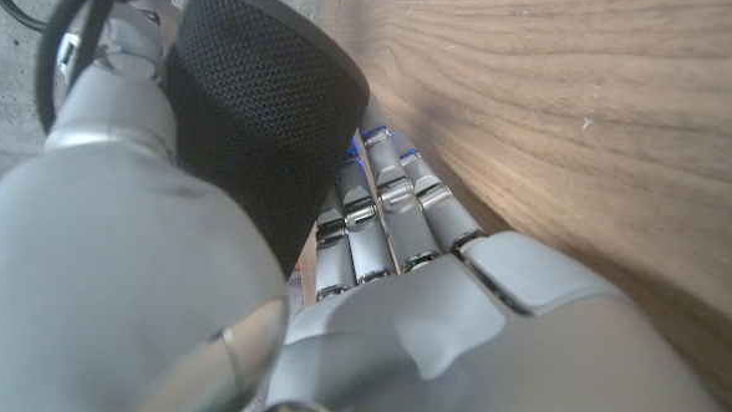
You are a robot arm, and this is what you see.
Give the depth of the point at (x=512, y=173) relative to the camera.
5.3 inches.
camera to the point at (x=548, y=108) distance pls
4.7 inches.
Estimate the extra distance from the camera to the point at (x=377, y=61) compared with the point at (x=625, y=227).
8.9 inches.
